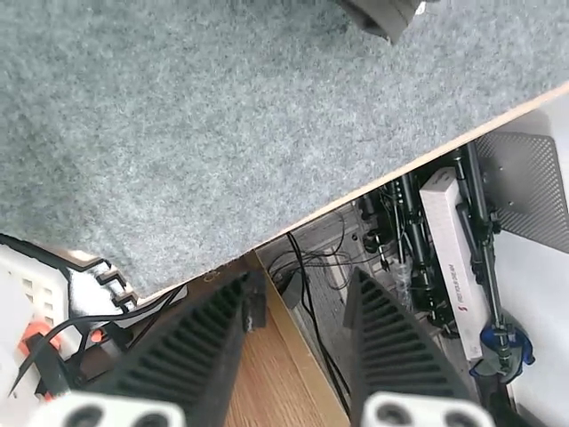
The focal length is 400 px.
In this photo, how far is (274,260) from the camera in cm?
120.9

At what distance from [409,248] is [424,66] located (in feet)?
3.668

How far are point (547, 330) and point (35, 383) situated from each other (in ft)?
4.611

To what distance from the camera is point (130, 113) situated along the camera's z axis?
222 millimetres

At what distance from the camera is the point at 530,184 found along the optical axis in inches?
39.45

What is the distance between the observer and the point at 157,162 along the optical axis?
23.3cm

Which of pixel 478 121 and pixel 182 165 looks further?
pixel 478 121

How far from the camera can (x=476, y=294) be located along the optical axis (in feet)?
4.228

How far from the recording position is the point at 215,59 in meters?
0.228

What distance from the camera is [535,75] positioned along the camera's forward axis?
0.303 metres

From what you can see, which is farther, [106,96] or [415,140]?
[415,140]

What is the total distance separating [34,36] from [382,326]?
0.213m

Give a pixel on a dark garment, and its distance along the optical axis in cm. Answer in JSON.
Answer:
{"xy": [382, 13], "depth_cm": 20.6}

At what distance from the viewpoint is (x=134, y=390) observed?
7.9 cm

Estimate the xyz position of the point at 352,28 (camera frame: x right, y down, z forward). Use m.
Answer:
(0.037, -0.114, 0.249)

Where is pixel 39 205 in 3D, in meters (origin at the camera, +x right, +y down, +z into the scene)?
(-0.139, -0.004, 0.221)

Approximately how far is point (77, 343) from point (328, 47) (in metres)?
0.238

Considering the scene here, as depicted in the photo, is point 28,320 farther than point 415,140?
No
